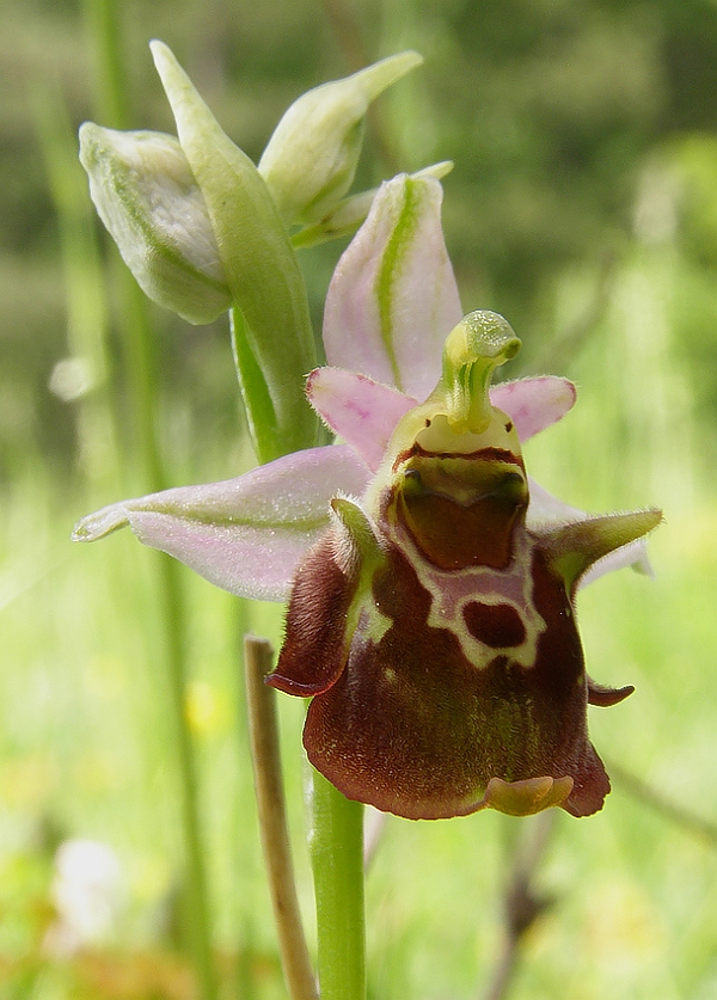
Estimate depth: the pink sepal located at (243, 520). (in cm) 6.6 cm, roughly.
How far is the orchid flower located at (414, 548) from me, looking through this camera, in cm? Looks like 6.7 cm.
Depth estimate for the flower bud located at (157, 218), please. (in cm) About 6.8 cm.
What's the distance to the spot at pixel (245, 544) from the camera position, in cm? 6.6 cm from the camera.
So how far away from us is the spot at pixel (398, 302) in this picture, in cm? That's 7.3 cm.
Please tell me the depth of the spot at pixel (317, 488) as seen from the camera. (in cm) The depth is 6.8 cm.
What is the true 3D distance from the orchid flower located at (414, 548) to the pink sepal located at (243, 520), in cm? It comes to 0.6 cm.
Say how far the spot at pixel (361, 635) is from the flower bud located at (157, 218). (in cm) Somewhere around 1.8 cm.
